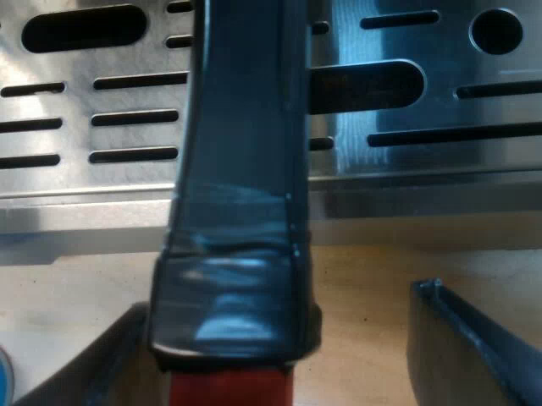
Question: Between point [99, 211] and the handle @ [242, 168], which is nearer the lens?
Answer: The handle @ [242, 168] is in front.

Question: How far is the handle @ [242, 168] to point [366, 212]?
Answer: The distance is about 11.6 centimetres.

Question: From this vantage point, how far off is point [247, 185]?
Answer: Its depth is about 8.6 centimetres.

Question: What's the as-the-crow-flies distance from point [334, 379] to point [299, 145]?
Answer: Just about 16.7 centimetres.

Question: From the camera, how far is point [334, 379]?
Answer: 23.3 centimetres or so.

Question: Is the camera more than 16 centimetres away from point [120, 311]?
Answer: yes

